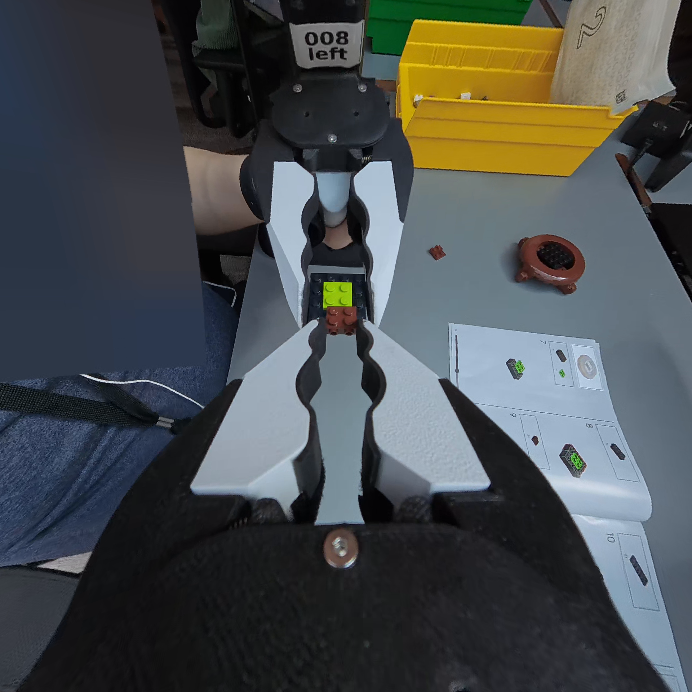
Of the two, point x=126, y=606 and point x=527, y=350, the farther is point x=527, y=350.
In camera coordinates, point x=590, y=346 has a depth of 14in.
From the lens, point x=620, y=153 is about 20in away.
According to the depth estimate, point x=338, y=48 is 6in from the camera.
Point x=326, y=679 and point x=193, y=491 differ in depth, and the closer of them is point x=326, y=679.
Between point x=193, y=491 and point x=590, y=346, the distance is 17in.
